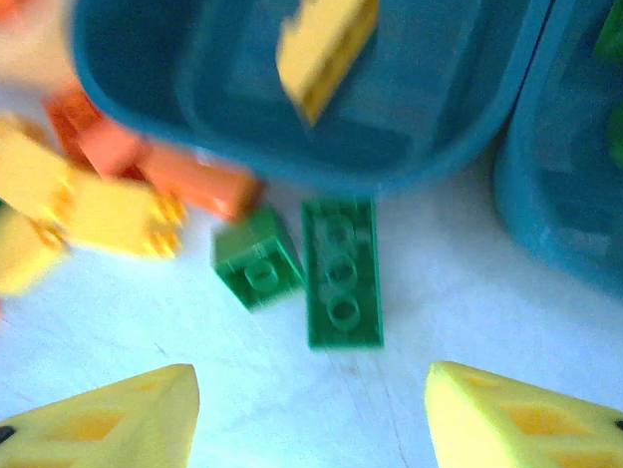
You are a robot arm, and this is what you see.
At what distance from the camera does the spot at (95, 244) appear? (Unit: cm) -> 17.5 centimetres.
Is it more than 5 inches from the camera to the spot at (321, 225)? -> Yes.
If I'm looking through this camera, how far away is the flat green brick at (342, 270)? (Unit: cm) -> 17.0 centimetres.
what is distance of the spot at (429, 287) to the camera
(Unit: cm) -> 18.3 centimetres.
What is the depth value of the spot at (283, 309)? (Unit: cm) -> 19.2 centimetres.
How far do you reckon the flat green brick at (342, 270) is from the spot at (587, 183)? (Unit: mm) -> 117 millimetres.
